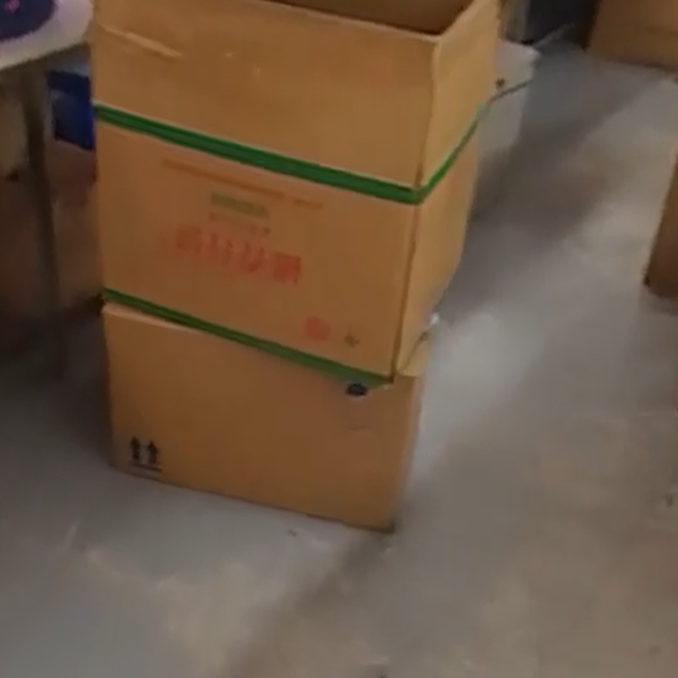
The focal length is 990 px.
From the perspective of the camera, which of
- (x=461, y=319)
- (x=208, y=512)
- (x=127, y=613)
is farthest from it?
(x=461, y=319)

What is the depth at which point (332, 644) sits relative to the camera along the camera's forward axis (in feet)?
5.707

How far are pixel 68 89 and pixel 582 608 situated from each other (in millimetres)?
1719

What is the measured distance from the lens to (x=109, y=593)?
1.921m

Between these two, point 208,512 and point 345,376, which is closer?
point 345,376

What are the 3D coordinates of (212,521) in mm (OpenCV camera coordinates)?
(-266, 384, 2066)

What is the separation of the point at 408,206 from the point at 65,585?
1.081m

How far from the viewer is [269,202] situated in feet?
5.238

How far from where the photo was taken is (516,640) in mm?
1723

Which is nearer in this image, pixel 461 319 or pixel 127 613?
pixel 127 613

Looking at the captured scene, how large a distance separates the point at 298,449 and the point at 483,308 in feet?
2.722

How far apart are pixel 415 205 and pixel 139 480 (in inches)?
38.18

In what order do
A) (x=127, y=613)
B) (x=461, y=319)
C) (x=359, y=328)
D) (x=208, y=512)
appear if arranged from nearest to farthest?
(x=359, y=328), (x=127, y=613), (x=208, y=512), (x=461, y=319)

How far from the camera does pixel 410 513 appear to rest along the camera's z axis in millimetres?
2100

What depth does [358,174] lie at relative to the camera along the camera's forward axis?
148.8 cm

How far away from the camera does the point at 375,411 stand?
172.5 centimetres

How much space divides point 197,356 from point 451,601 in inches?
25.28

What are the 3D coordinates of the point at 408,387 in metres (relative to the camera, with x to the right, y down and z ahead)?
(0.122, 0.085, 1.724)

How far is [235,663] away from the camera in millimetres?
1757

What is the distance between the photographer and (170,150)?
1.620m

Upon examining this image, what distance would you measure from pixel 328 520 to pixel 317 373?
35.1 cm

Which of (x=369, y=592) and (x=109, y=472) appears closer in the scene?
(x=369, y=592)

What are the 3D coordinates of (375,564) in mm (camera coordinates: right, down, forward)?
(69, 431, 1889)
